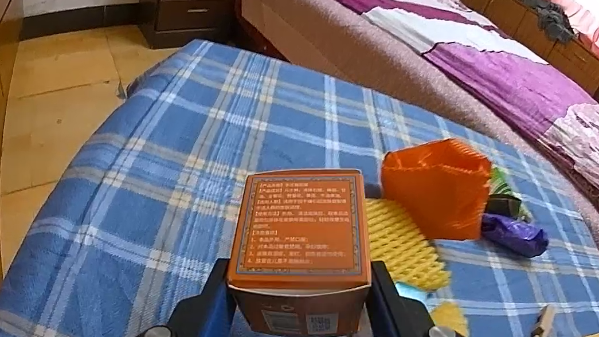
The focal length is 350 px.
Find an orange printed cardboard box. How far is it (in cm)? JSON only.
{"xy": [297, 275], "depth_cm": 10.1}
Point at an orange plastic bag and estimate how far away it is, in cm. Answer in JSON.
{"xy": [441, 180], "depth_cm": 22.4}
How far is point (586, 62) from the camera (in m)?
2.154
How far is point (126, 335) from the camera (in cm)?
14.6
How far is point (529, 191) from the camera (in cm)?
38.2
